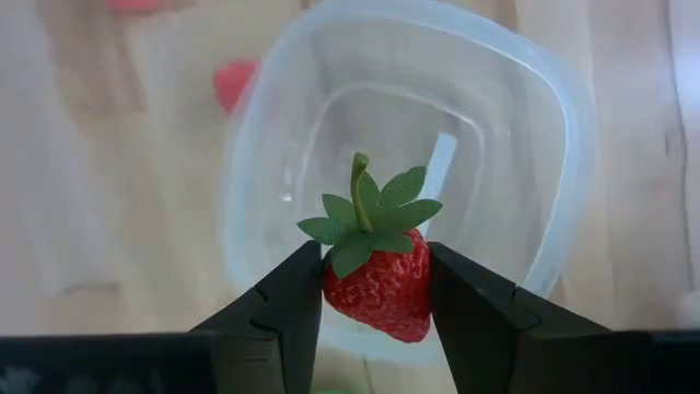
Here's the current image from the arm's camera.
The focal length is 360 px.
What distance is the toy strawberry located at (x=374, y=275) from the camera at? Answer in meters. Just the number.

0.093

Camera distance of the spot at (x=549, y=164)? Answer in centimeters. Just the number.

22.0

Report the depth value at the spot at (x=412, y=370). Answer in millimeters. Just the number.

234

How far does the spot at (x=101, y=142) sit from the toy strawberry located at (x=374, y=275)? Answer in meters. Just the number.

0.186

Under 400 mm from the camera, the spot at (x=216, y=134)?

Yes

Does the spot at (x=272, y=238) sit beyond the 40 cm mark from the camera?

No

